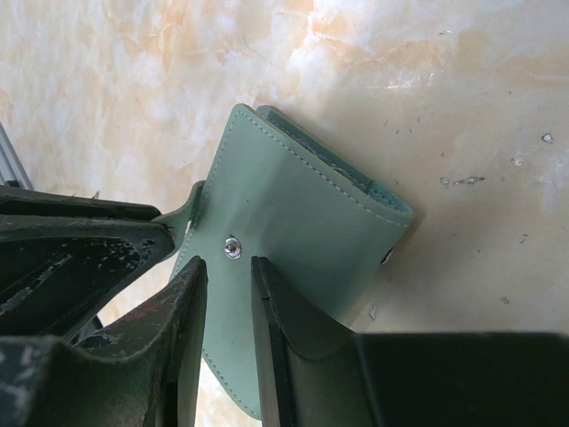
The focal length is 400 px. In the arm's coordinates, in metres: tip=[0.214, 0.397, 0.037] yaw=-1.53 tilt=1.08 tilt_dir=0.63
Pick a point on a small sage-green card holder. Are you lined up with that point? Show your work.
Small sage-green card holder: at (310, 215)
Where the gripper would land, going straight down: (245, 261)
Gap right in the image ≈ 0.031 m
Gap up in the image ≈ 0.019 m
Image right, in the arm's axes = (cos(yaw), sin(yaw)) = (cos(-1.53), sin(-1.53)) = (0.041, -0.999)
Image up, in the arm's axes = (-sin(yaw), cos(yaw)) = (0.999, 0.041)
Move = gap right × image right + gap up × image up = 0.031 × (0.041, -0.999) + 0.019 × (0.999, 0.041) = (0.020, -0.030) m
Goal = tip + move = (0.214, 0.397) + (0.020, -0.030) = (0.234, 0.367) m
Length of the move = √(0.020² + (-0.030)²) = 0.036 m
Lined up (within 0.02 m)? 0.036 ≥ 0.02, so no
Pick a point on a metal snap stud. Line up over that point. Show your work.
Metal snap stud: at (231, 243)
Where the gripper would land, going straight down: (245, 261)
Gap right in the image ≈ -0.008 m
Gap up in the image ≈ 0.006 m
Image right, in the arm's axes = (cos(yaw), sin(yaw)) = (cos(-1.53), sin(-1.53)) = (0.041, -0.999)
Image up, in the arm's axes = (-sin(yaw), cos(yaw)) = (0.999, 0.041)
Move = gap right × image right + gap up × image up = -0.008 × (0.041, -0.999) + 0.006 × (0.999, 0.041) = (0.006, 0.008) m
Goal = tip + move = (0.214, 0.397) + (0.006, 0.008) = (0.220, 0.405) m
Length of the move = √(0.006² + 0.008²) = 0.010 m
Lined up to begin with (within 0.02 m)? 0.010 < 0.02, so yes
